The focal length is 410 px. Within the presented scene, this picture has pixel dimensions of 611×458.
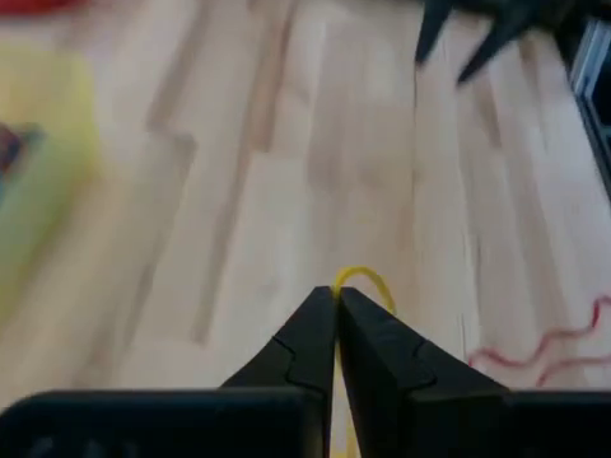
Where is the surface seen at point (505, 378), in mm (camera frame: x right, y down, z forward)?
(130, 97, 267)

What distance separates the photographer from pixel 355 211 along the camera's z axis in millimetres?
313

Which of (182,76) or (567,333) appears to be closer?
(567,333)

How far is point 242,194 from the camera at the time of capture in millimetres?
303

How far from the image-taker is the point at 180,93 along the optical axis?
1.121 feet

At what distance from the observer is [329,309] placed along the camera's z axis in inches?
3.52

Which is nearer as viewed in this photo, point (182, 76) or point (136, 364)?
point (136, 364)

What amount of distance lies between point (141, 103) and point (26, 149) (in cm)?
9.8

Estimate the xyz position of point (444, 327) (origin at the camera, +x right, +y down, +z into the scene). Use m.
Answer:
(0.094, 0.066, 0.278)

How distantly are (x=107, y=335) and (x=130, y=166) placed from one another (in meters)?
0.124

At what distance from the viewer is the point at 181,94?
0.341m

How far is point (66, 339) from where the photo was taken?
230 millimetres

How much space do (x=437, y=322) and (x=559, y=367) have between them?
88 mm

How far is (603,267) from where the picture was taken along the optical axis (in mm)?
330

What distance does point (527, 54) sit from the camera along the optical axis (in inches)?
18.51

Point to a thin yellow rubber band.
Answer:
(362,280)

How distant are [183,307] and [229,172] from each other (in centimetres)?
11.0

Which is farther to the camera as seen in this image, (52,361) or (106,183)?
(106,183)
